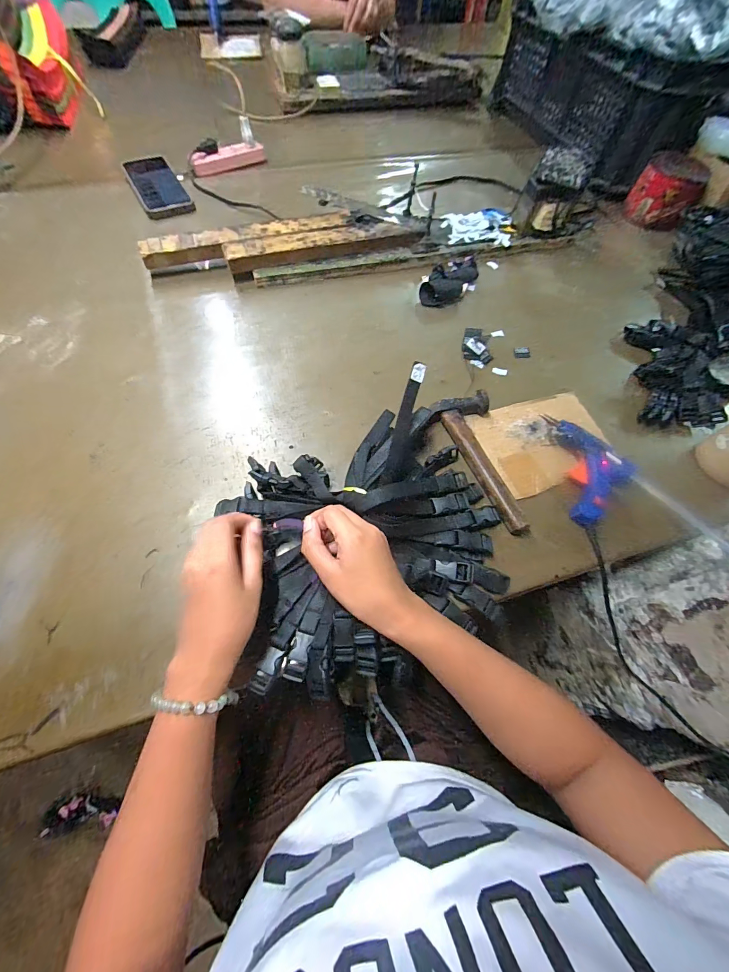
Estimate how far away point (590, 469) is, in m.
0.436
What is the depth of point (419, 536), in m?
0.327
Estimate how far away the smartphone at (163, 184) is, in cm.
64.9
